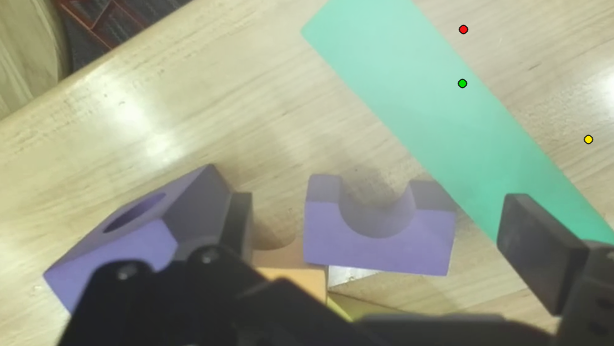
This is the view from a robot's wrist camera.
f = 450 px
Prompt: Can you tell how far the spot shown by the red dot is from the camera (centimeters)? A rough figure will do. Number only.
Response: 23

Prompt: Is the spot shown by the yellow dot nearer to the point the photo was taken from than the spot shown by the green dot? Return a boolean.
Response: false

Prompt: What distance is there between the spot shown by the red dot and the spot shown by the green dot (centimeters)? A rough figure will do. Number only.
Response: 8

